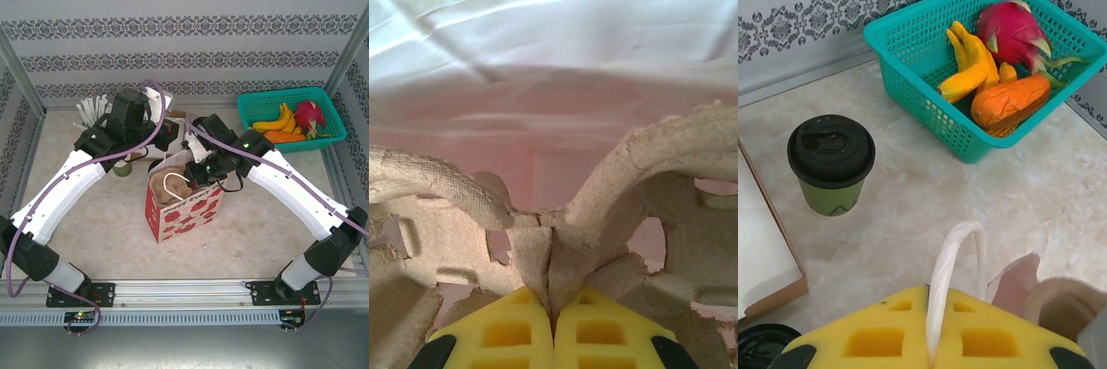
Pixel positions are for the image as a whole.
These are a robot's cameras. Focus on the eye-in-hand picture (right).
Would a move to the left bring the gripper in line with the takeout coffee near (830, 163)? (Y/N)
Y
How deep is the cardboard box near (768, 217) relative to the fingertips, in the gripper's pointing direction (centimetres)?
27.2
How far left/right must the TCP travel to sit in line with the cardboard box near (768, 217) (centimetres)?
left 18.2
